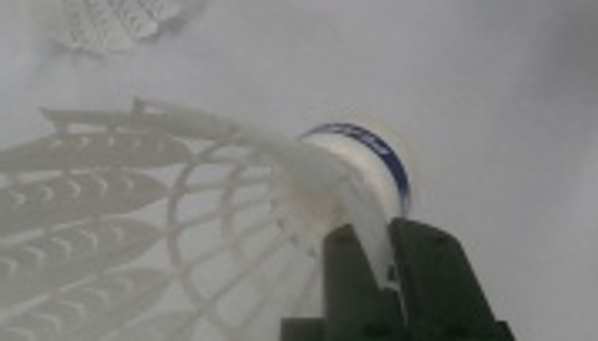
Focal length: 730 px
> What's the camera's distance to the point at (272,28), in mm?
That's 325 millimetres.
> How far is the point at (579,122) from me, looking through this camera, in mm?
345 millimetres from the camera.
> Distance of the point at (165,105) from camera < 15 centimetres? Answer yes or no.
No.
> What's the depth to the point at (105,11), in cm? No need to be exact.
About 30 centimetres from the camera.
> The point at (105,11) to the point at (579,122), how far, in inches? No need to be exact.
Roughly 9 inches in a straight line.
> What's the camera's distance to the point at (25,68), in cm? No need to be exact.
It's 28 centimetres away.
